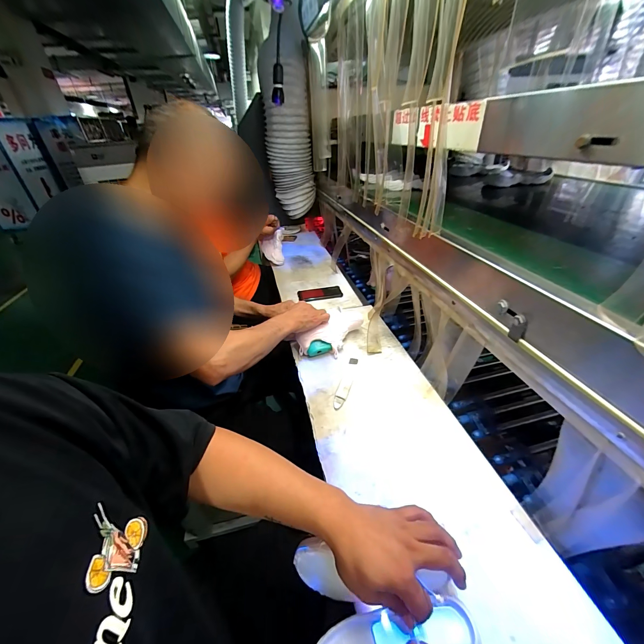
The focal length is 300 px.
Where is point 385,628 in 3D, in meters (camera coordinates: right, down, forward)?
(0.076, 0.366, 0.352)

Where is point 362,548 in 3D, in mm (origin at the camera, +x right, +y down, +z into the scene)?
(45, 256, 333)

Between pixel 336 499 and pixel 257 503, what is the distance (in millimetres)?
99

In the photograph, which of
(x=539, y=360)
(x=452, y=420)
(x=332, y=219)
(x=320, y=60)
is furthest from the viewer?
(x=332, y=219)

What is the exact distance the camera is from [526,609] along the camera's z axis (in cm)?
37.1

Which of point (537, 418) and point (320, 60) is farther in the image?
point (320, 60)

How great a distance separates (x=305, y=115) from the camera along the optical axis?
1.33 metres

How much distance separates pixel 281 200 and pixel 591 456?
1588mm

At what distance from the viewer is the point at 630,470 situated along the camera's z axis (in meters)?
0.32

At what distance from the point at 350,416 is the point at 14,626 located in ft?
1.74

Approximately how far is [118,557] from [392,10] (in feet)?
2.75

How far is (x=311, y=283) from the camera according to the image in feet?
3.90

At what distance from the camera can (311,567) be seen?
38.2cm

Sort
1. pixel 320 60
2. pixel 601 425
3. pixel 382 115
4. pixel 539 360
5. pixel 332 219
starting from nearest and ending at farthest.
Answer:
pixel 601 425 → pixel 539 360 → pixel 382 115 → pixel 320 60 → pixel 332 219

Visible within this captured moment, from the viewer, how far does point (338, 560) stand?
0.34 m

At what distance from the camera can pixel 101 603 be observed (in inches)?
7.48

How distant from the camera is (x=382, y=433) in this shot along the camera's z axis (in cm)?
59.4

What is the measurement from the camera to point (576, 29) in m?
0.90

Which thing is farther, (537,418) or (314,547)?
(537,418)

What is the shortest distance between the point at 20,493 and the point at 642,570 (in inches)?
29.53

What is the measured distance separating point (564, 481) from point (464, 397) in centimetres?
30.3

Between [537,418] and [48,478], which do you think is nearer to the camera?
[48,478]

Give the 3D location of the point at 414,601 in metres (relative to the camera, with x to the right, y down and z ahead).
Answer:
(0.101, 0.306, 0.323)
